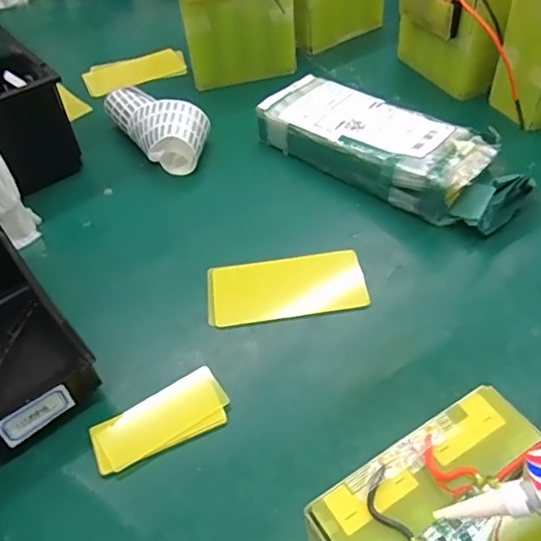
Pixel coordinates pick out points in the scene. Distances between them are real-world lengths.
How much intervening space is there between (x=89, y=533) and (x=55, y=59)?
38.64 inches

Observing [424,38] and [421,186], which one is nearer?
[421,186]

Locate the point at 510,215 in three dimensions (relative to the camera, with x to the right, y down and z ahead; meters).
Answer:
(0.232, -0.053, 0.535)

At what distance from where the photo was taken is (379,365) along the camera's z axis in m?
0.446

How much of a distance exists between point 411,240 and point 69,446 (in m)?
0.356

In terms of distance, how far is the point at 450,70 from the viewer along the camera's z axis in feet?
2.238

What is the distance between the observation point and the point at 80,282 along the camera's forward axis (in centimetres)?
54.3

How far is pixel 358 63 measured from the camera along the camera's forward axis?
0.773m

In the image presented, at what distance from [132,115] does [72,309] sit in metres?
0.251

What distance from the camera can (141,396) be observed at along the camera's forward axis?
45.5 cm

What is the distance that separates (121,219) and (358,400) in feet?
1.067

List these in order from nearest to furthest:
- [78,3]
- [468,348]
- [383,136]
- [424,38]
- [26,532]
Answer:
[26,532] → [468,348] → [383,136] → [424,38] → [78,3]

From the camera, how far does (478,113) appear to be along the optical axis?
673 mm

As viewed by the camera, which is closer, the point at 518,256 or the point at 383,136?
the point at 518,256

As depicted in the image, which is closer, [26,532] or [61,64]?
[26,532]

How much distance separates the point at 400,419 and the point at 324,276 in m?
0.153

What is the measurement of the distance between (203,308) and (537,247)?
31.7 cm

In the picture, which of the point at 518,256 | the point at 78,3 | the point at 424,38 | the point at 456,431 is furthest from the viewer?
the point at 78,3

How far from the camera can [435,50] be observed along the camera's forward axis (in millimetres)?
685

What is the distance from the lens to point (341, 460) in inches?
15.47

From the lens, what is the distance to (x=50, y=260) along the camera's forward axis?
0.566m

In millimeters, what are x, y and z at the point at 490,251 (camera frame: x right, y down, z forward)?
(209, -18, 523)

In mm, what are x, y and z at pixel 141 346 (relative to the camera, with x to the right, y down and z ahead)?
(-114, 67, 488)
